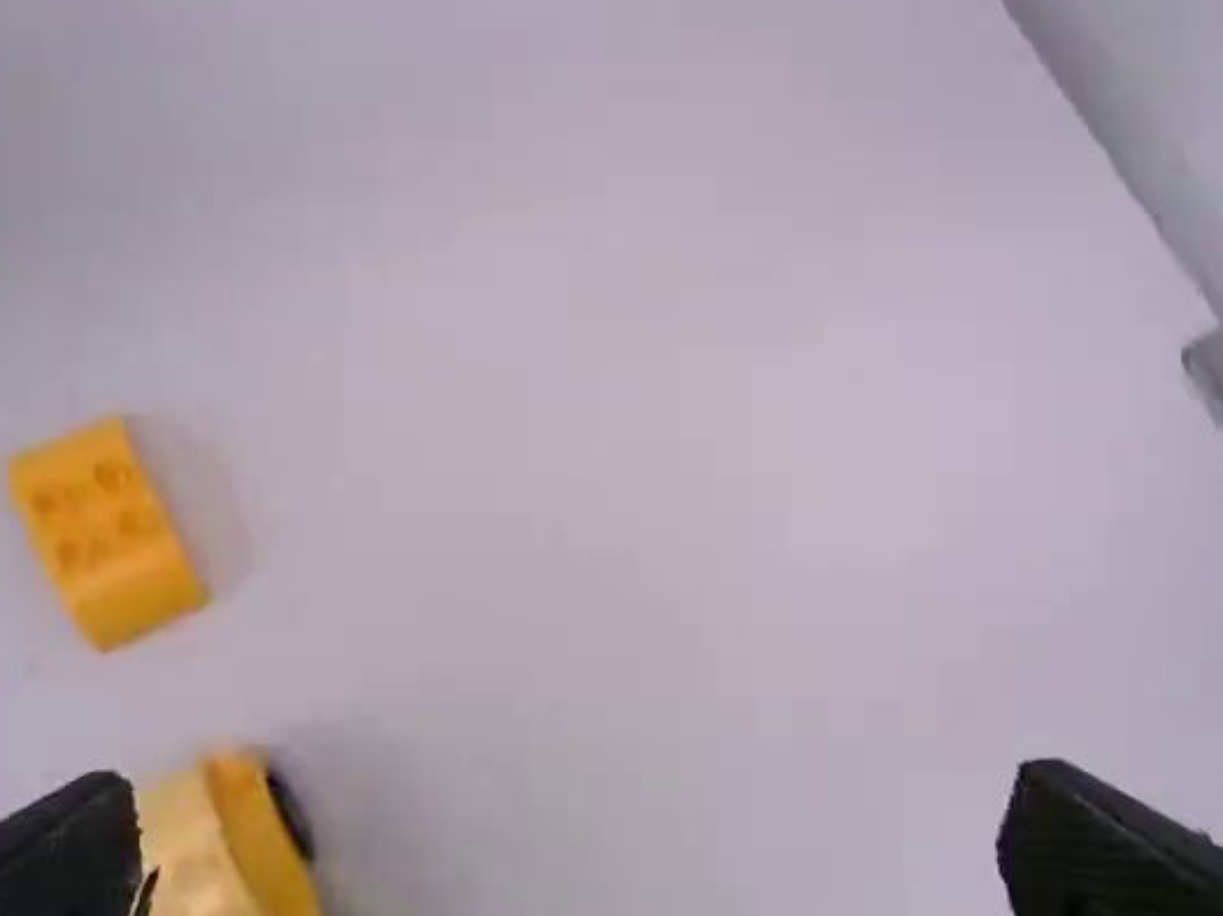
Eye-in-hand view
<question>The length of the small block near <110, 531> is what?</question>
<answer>0.059 metres.</answer>
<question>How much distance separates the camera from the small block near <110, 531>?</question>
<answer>0.241 metres.</answer>
